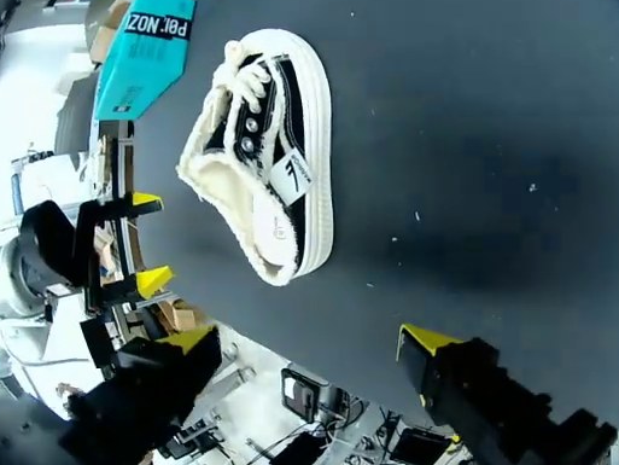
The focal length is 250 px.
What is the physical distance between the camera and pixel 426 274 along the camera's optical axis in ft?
0.631

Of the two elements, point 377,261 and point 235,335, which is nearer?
point 377,261

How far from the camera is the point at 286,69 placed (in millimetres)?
191

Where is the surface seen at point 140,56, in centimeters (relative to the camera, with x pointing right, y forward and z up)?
(-30.5, 29.9, 32.1)

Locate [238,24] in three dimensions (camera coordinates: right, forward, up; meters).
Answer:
(-0.106, 0.277, 0.314)

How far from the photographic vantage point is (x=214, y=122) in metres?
0.199

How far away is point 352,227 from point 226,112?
156 mm

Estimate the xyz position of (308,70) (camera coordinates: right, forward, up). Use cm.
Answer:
(-0.1, 19.6, 14.6)

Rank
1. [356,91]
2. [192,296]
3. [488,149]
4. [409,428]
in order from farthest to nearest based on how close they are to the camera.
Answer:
[409,428] > [192,296] > [356,91] > [488,149]

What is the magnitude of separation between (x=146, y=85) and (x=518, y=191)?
0.619 metres

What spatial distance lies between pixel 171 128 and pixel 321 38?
36.4 cm

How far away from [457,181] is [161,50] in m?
0.526

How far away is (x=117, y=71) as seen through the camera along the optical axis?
28.9 cm

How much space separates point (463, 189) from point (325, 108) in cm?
13.9

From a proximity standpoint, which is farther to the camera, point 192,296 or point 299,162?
point 192,296

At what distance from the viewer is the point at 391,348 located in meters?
0.221

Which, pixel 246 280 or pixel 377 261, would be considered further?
pixel 246 280

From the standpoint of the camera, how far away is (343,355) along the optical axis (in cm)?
25.8

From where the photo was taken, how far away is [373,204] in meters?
0.213

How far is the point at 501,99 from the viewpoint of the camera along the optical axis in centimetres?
13.0

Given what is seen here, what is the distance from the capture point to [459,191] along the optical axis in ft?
0.547

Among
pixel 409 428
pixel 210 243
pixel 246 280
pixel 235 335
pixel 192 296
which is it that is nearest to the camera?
pixel 246 280

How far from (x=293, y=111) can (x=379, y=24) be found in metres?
0.123
